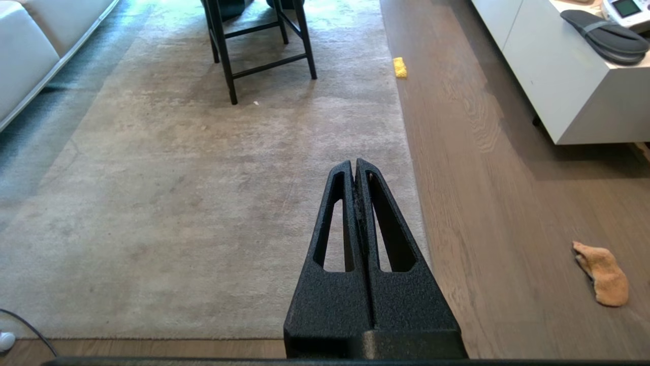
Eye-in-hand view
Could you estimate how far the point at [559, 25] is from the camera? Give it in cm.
about 107 cm
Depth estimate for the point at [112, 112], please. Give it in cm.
about 150 cm
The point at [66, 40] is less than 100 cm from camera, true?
no
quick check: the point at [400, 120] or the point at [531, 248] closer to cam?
the point at [531, 248]
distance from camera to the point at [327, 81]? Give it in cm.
about 156 cm
